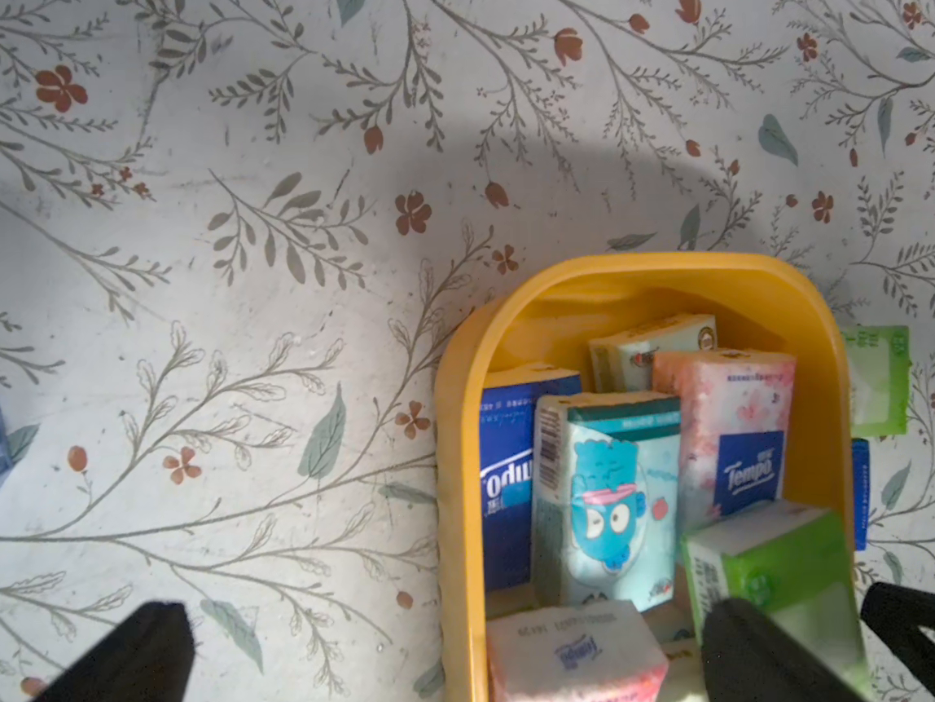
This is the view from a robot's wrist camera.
Prompt: How far must the arm move sideways so the gripper is aligned with the green packet near (875, 346), in inches?
Response: right: 8 inches

Prompt: Horizontal alignment with the yellow storage box near (587, 299) requires moving which way, left or right?
Response: right

